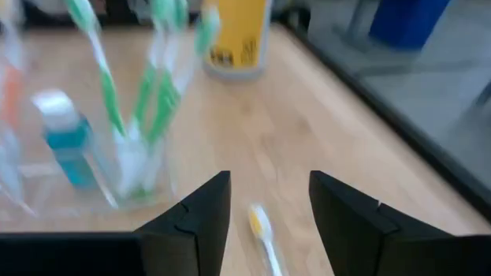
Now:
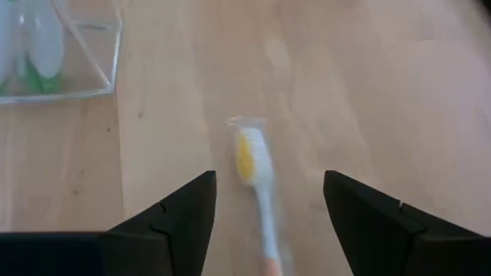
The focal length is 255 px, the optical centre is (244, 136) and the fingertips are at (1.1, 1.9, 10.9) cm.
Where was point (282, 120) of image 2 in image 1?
[274, 200]
